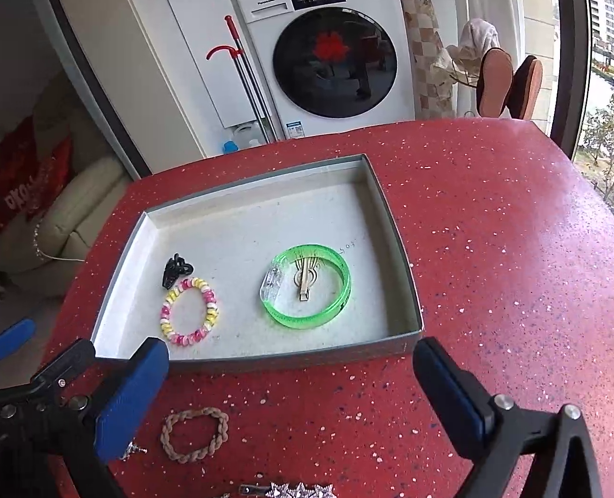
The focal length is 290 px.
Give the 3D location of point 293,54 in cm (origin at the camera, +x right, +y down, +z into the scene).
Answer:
(-4.3, -76.8, 96.1)

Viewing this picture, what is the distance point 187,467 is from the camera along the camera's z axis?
0.161m

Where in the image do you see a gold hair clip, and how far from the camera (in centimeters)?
(305, 282), 24.4 centimeters

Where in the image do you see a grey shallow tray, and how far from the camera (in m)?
[397, 237], 0.222 m

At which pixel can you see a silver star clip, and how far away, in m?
(298, 494), 0.135 m

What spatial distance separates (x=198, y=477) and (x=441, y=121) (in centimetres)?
52.6

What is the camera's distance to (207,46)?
936 mm

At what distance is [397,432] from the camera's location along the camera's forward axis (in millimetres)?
158

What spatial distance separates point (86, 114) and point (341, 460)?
1572 mm

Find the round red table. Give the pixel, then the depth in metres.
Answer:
(511, 266), 0.214 metres

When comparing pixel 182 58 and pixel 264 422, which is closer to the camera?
pixel 264 422

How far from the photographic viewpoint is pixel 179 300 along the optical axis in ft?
0.881

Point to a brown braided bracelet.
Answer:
[195, 434]

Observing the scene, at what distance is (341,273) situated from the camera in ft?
0.799

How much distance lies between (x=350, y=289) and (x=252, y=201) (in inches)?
6.92

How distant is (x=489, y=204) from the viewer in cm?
26.4

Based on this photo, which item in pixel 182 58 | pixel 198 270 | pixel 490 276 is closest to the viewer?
pixel 490 276

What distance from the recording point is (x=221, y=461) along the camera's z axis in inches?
6.43

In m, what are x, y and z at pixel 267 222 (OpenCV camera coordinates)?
(-0.043, -0.029, 0.316)

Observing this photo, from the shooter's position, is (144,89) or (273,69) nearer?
(144,89)

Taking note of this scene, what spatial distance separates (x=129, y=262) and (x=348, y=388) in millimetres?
278

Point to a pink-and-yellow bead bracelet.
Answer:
[189,311]

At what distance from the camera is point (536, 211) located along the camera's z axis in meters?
0.242
